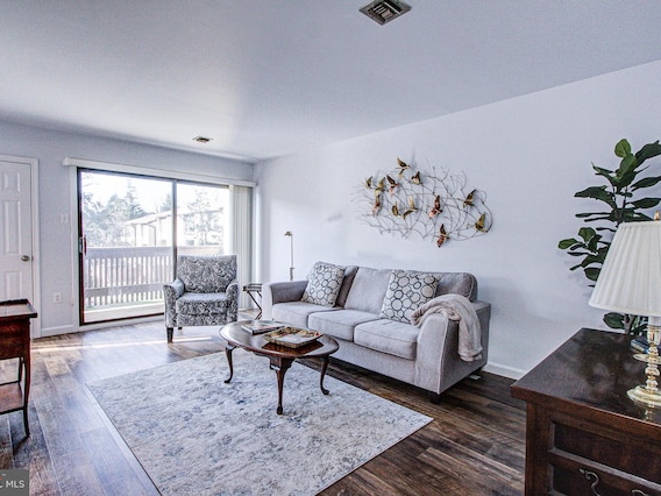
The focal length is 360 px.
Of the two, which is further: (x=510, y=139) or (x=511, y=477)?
(x=510, y=139)

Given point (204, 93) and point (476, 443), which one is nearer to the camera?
point (476, 443)

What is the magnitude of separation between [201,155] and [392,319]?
3.82 meters

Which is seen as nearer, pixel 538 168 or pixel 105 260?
pixel 538 168

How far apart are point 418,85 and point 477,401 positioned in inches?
96.7

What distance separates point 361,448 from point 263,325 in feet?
4.14

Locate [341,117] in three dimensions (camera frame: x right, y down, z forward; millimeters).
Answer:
(106, -1307, 3571)

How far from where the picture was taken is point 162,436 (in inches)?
83.5

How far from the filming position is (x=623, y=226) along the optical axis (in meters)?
1.09

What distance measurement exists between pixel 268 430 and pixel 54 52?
2.81 metres

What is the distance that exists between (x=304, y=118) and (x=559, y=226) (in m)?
2.48

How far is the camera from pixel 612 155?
2.64m

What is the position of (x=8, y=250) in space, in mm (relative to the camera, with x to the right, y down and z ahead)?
(-3545, 32, 3838)

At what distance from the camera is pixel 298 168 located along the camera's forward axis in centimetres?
514

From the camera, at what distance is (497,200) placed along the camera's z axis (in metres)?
3.22

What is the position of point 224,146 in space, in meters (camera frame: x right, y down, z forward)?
(-1.45, -1.38, 4.82)

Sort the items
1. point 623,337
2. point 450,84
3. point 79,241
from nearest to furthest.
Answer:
1. point 623,337
2. point 450,84
3. point 79,241

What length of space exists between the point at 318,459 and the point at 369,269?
2252 mm

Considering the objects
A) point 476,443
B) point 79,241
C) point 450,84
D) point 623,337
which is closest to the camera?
point 623,337

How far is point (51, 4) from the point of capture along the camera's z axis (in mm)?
1818

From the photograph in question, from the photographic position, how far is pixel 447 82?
9.05ft

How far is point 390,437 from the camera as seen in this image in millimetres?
2177

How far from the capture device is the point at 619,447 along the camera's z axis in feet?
3.26
